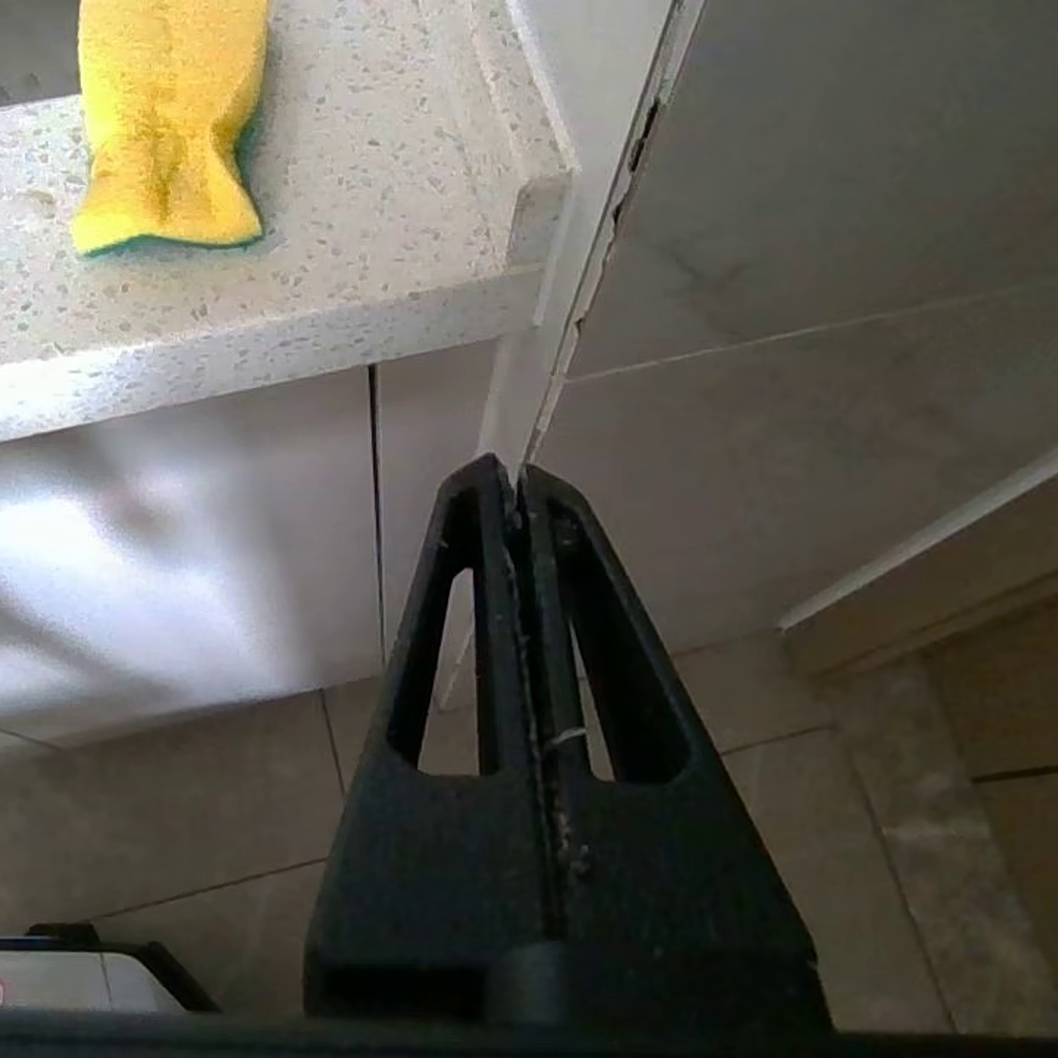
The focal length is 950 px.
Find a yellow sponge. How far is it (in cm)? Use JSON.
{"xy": [172, 53], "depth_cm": 30.6}
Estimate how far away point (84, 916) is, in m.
1.091
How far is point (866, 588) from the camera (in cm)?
106.5
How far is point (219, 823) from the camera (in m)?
1.130
